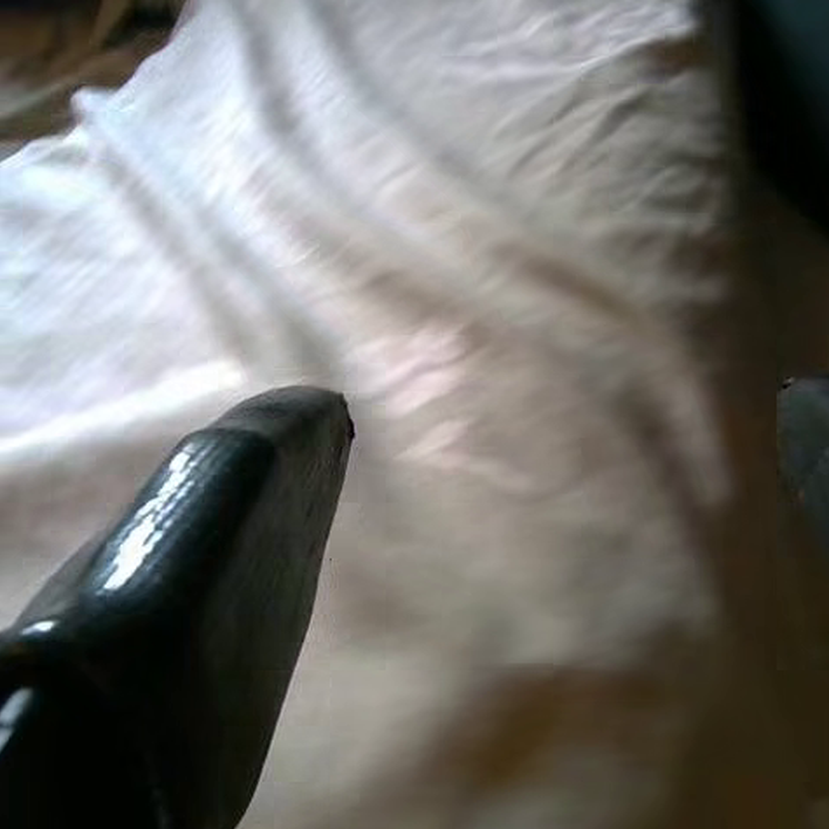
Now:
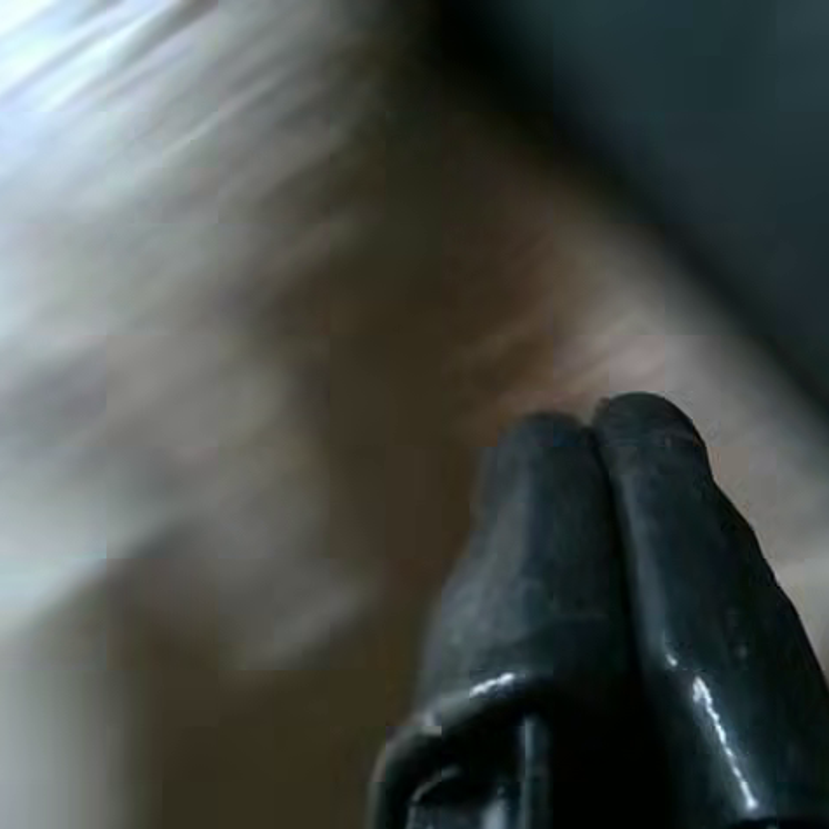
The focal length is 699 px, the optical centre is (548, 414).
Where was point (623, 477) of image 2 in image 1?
on the gripper
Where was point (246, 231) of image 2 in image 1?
[671, 306]
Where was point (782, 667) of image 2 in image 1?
on the gripper
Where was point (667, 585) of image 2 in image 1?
on the gripper
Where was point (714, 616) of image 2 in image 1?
on the gripper
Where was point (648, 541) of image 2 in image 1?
on the gripper
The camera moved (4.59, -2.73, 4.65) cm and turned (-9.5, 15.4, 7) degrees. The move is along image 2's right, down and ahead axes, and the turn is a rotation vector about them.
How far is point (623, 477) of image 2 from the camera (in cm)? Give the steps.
Match in image 1: it moves with the camera, so can't triangulate
Depth by eye ≈ 7.1 cm
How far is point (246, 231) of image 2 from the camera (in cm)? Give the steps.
Match in image 1: (671, 306)
Lens distortion: small
Without the rotation = (671, 306) rotated by (9.5, -15.4, -7) degrees = (461, 181)
Parallax in x = 461 - 246 = 215 px
Pixels from centre = 461 - 548 = -87 px
Depth = (focal length × move right - pixels from centre × move ahead) / parallax = (699 × 4.59 - (-87) × 4.65) / 215 = (3208.41 - (-404.55)) / 215 = 3612.96 / 215 = 16.8 cm
